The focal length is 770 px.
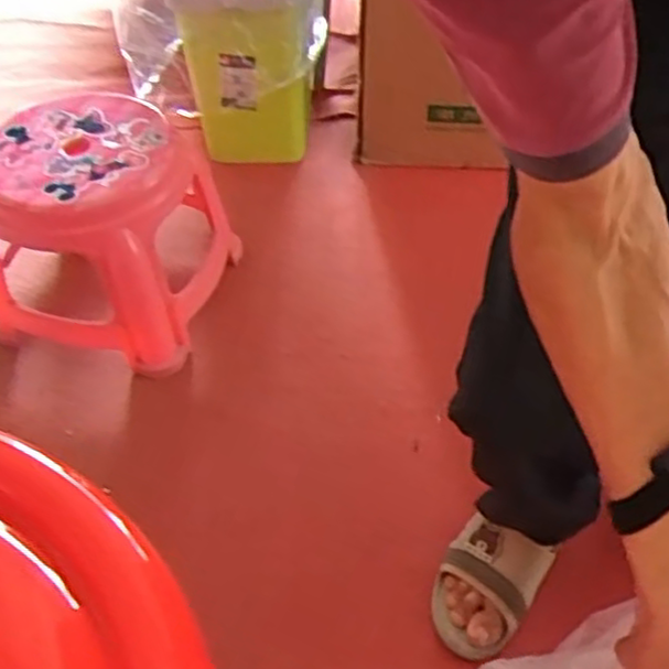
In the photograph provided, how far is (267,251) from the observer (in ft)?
4.03

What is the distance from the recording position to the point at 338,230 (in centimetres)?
128.5

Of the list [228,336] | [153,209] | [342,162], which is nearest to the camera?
[153,209]

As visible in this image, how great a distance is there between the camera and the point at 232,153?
1.28 meters

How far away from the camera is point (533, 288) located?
0.43 m

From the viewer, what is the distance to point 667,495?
0.43 metres

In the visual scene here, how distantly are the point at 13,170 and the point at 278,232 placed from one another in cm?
43.3

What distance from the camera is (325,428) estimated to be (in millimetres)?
1016

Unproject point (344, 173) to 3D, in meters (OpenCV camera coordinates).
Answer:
(0.018, -0.285, 1.374)

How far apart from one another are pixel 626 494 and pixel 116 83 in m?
1.72

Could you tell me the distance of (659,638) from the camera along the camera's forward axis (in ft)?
1.49

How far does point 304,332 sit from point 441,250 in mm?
274

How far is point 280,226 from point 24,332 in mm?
444

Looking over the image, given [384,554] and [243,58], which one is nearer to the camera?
[384,554]

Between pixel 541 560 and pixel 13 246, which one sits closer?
pixel 541 560

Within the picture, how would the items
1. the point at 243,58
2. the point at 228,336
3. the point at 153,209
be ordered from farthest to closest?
the point at 243,58
the point at 228,336
the point at 153,209

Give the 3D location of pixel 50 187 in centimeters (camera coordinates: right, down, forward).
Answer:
(-34.6, -17.8, 94.6)

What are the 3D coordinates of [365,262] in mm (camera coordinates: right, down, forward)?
(50, -115, 1238)

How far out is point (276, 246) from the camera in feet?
4.08

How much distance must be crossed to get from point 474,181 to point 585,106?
995mm

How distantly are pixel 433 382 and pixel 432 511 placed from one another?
0.636ft

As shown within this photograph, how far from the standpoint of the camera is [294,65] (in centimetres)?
125.6

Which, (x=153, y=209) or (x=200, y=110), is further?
(x=200, y=110)
